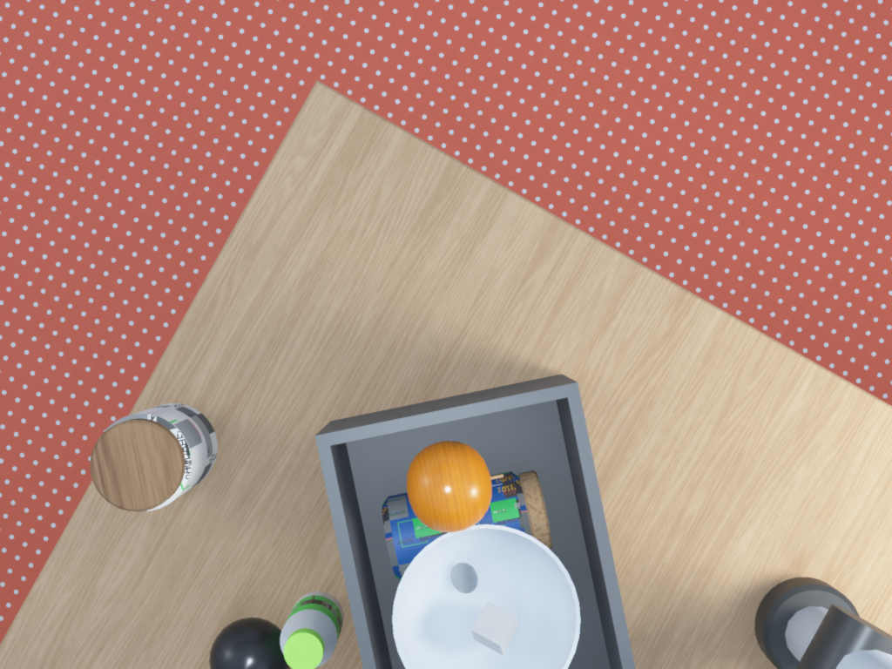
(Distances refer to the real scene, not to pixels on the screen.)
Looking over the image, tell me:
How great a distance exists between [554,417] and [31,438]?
1.120 metres

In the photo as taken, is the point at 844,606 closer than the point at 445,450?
No

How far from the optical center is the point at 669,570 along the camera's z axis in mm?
1019

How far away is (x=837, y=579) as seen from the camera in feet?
3.343

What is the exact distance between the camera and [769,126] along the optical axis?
1.849m

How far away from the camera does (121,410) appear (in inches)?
73.06

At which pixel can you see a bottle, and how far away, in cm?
(312,631), 92.3 cm

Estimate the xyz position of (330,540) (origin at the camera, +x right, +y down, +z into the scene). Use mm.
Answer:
(-98, 175, 1018)

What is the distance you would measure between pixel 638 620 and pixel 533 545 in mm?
157

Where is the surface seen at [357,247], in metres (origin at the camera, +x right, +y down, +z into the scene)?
(-0.075, -0.073, 1.013)

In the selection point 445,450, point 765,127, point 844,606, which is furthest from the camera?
point 765,127

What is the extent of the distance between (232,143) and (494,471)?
1001mm

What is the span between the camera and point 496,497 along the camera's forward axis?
950 mm

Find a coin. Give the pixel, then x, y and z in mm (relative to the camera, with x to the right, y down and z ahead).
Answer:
(464, 577), at (15, 191, 941)

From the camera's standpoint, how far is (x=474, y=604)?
949 millimetres

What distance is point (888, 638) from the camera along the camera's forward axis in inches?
34.46

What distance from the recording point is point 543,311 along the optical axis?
3.328 ft

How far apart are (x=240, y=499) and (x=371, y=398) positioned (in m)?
0.140

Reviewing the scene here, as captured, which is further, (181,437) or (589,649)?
(589,649)
